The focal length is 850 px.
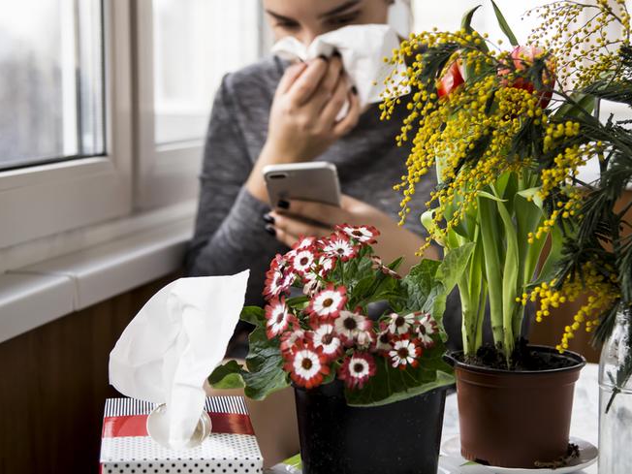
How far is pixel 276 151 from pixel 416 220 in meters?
0.26

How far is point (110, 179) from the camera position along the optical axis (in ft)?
5.03

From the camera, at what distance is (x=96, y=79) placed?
4.98ft

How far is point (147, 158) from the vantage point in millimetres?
1669

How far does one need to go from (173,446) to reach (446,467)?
0.27 metres

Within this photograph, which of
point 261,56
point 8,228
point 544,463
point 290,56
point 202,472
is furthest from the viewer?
point 261,56

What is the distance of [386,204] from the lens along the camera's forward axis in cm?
141

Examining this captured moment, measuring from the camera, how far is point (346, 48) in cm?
142

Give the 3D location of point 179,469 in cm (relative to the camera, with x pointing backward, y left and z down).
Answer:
(-65, 10, 18)

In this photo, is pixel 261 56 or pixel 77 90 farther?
pixel 261 56

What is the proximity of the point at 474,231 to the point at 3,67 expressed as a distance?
2.67 ft

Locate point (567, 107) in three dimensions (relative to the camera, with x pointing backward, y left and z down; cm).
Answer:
(-76, -22, -12)

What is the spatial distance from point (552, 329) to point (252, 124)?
0.79 m

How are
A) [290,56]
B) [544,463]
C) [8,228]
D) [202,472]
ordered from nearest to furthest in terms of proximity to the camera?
1. [202,472]
2. [544,463]
3. [8,228]
4. [290,56]

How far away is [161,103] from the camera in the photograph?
1.85 m

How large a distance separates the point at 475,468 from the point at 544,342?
110cm

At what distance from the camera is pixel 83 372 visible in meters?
1.33

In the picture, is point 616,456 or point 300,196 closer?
point 616,456

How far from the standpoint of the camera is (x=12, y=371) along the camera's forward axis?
1.15 meters

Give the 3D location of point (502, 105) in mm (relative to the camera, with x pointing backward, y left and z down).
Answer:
(-705, -154, -109)

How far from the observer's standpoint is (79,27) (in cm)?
148

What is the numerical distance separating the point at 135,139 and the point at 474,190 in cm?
103
